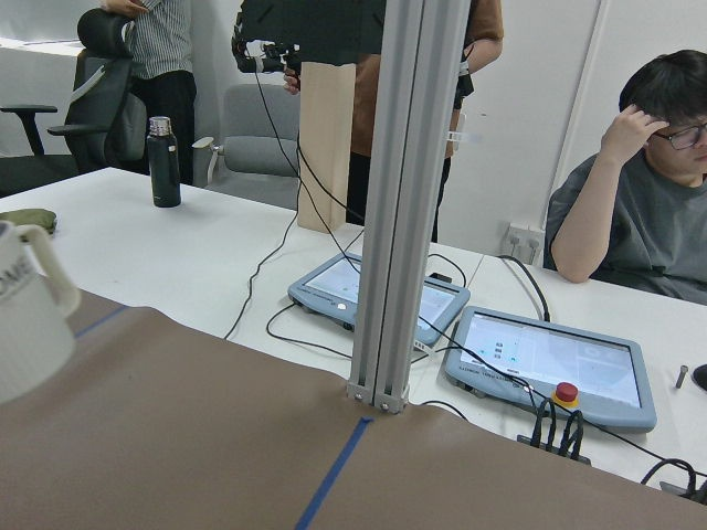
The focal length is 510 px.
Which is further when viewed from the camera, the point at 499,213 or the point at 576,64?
the point at 499,213

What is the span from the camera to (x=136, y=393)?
23.01 inches

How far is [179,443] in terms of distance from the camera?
0.53 metres

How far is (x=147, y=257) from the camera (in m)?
1.09

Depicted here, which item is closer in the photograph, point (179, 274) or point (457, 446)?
point (457, 446)

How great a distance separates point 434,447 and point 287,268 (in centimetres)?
62.5

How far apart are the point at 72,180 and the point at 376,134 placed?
4.390ft

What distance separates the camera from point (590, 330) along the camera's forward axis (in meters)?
0.95

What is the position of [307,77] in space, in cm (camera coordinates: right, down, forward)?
(-10.5, -41.5, 114.1)

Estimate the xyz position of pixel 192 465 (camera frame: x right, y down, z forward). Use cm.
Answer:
(-15.9, 19.8, 50.1)

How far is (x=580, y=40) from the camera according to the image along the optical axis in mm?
2020

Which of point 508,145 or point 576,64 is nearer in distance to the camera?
point 576,64

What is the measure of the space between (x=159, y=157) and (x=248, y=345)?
67.1 centimetres

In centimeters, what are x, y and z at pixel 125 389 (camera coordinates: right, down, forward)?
(-26.5, 14.5, 58.9)

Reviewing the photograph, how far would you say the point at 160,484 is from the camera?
1.572 feet

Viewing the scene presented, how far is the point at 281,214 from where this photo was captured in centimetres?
136.5

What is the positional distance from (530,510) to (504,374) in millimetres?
289

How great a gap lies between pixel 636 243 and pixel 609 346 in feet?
1.37

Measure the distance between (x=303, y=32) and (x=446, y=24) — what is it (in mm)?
786

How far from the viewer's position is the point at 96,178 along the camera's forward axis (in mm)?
1522

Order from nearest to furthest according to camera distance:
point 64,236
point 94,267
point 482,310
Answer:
point 482,310, point 94,267, point 64,236

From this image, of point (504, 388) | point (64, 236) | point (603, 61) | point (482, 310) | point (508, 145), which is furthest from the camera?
point (508, 145)

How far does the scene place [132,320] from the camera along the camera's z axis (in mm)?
703
